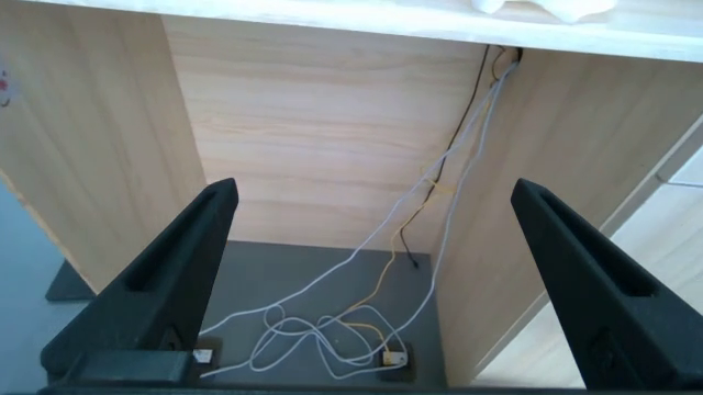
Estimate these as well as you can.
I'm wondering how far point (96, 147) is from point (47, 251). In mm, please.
898 millimetres.

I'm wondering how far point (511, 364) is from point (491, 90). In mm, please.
614 millimetres.

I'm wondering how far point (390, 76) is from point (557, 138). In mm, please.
392 millimetres.

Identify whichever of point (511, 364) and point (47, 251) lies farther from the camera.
Point (47, 251).

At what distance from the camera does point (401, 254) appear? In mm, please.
1302 millimetres.

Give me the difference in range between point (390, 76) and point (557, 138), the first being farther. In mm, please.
229 millimetres.

